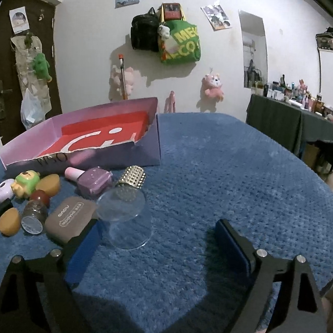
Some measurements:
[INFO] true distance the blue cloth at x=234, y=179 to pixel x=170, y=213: 3.5 inches.
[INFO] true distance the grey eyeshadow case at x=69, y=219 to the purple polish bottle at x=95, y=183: 2.1 inches.
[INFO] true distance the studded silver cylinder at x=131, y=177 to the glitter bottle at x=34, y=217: 4.1 inches.
